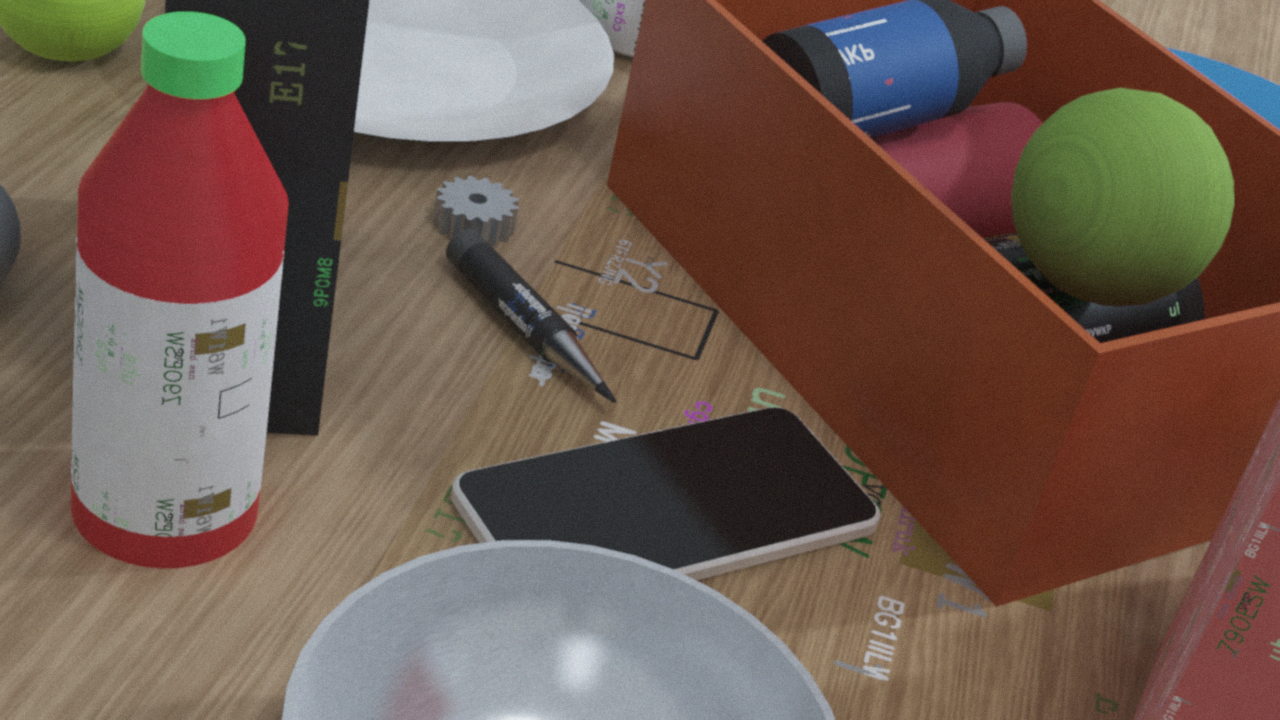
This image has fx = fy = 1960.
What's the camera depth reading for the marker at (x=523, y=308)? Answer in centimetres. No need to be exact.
81

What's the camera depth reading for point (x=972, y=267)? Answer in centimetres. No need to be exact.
71

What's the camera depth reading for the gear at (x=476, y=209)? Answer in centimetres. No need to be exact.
86

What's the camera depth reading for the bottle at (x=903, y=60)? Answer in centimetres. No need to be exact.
83

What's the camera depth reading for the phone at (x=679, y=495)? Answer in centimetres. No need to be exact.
74

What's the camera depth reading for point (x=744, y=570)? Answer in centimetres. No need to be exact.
73

